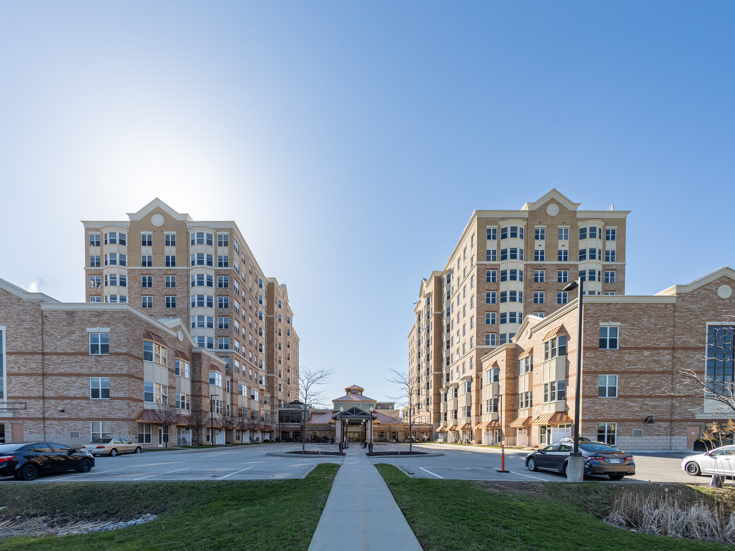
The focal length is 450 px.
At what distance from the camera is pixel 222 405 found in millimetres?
55511

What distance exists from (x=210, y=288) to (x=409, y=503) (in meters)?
54.4

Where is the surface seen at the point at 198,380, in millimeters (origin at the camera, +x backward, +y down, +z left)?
(-49303, 11774, 18949)

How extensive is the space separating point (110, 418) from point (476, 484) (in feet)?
101

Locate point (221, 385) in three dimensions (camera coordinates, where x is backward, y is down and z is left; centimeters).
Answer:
(-5520, 1376, 1825)

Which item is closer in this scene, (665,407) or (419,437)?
(665,407)

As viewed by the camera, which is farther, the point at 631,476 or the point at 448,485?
the point at 631,476

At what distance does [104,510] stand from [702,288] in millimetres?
38910

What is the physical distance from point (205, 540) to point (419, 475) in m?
10.9

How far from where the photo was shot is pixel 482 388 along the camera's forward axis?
5258cm

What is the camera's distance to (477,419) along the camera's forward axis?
5411cm

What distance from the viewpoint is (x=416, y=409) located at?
3125 inches

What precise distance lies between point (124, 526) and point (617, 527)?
13.2m

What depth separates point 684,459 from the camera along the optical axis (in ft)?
62.1

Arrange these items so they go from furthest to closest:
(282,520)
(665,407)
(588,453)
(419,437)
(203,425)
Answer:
1. (419,437)
2. (203,425)
3. (665,407)
4. (588,453)
5. (282,520)

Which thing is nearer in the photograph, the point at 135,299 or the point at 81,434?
the point at 81,434

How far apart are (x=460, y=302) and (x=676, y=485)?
50426 millimetres

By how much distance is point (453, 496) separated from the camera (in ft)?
41.8

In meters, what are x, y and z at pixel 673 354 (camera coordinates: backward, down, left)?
(-32.93, 5.77, -22.19)

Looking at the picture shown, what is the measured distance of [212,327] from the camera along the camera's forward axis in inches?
2398

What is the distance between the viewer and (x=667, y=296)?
33.2m

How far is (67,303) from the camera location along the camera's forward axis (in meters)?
34.7

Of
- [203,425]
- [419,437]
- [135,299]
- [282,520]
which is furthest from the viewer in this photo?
[419,437]
